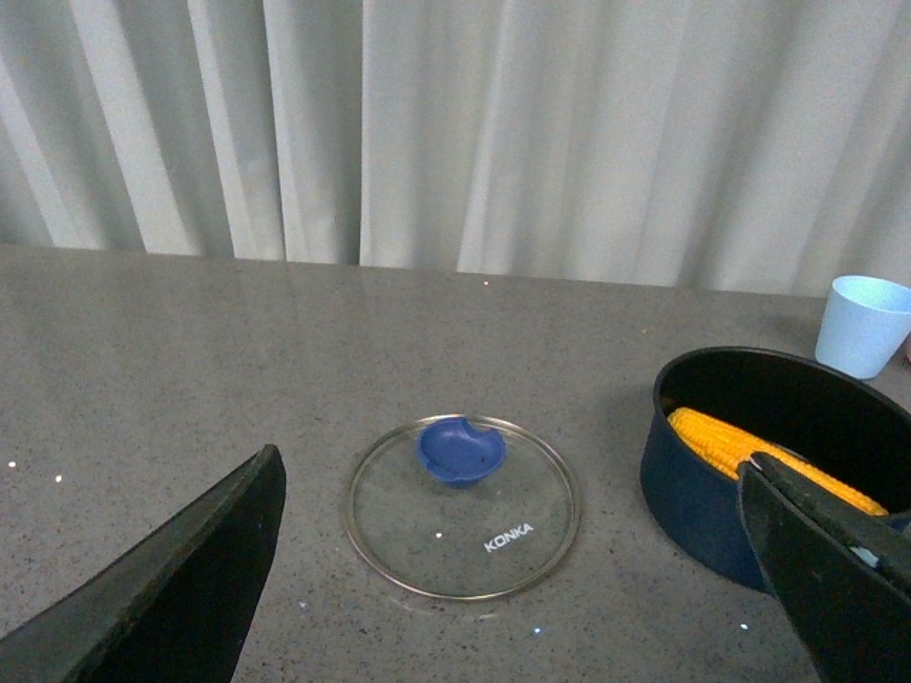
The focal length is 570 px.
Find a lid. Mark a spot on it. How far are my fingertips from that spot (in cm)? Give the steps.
Where the fingertips would meet: at (503, 470), depth: about 10.2 cm
Lid: at (463, 505), depth: about 40.7 cm
Ahead = object depth - fingertip depth = 40.7 - 10.2 = 30.5 cm
Right of the fingertips: about -0.2 cm
Down from the fingertips: about 9.0 cm
Straight-line distance = sqrt(ahead^2 + right^2 + down^2) = sqrt(30.5^2 + (-0.2)^2 + 9.0^2) = 31.8 cm
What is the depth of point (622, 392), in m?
0.528
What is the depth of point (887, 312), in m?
0.507
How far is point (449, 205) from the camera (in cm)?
71.1
